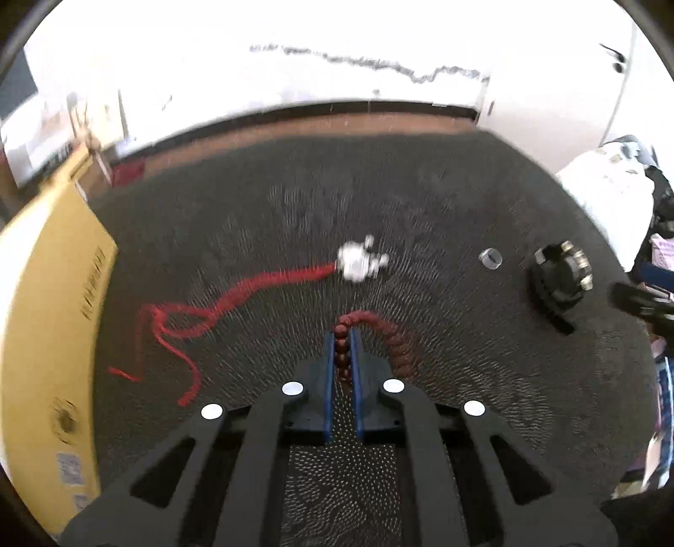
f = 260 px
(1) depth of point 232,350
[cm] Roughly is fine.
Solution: 17cm
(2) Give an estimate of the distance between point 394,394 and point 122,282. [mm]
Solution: 265mm
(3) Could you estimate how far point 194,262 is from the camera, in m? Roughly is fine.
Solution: 0.21m
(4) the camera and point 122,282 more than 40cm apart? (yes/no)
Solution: no
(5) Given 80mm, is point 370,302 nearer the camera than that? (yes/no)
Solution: no
